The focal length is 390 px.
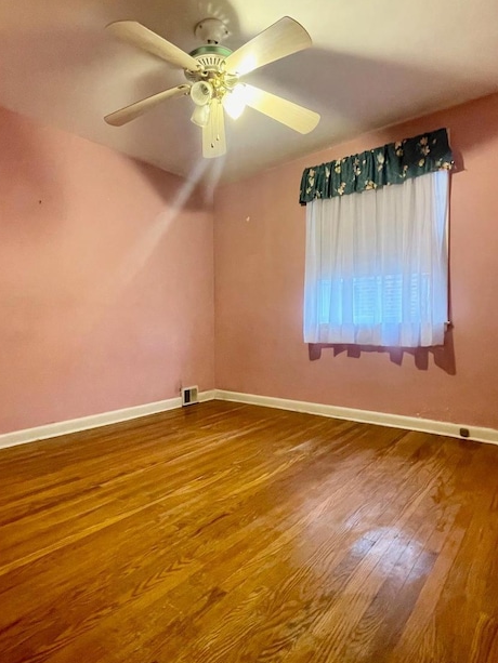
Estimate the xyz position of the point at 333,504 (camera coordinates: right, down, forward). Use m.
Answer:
(0.38, 0.79, 1.78)

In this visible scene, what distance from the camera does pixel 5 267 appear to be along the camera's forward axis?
2580 mm

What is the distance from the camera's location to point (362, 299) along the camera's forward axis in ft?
10.3

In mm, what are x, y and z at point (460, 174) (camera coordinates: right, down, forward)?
(1456, -1086, 2765)

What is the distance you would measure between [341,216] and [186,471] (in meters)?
2.34

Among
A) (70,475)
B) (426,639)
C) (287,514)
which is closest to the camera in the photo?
(426,639)

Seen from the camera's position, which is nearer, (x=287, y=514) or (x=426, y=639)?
(x=426, y=639)

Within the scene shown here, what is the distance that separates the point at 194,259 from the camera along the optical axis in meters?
3.96

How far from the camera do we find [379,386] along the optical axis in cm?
315

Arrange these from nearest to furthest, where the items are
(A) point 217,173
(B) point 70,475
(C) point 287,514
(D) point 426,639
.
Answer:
(D) point 426,639
(C) point 287,514
(B) point 70,475
(A) point 217,173

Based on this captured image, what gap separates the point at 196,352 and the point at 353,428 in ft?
5.74

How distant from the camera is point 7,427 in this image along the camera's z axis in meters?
2.57

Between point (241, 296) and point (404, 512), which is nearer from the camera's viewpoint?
point (404, 512)

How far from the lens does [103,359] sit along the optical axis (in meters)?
3.16

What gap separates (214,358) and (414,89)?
112 inches

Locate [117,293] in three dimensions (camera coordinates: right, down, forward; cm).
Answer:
(-113, -32, 326)

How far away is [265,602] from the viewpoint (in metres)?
1.14

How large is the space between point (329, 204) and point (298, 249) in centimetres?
47

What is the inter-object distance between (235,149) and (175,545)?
298 centimetres

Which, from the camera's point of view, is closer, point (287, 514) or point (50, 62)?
point (287, 514)

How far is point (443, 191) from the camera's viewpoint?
279cm

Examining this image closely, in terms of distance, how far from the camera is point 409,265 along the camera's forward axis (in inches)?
115

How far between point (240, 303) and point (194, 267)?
0.60m
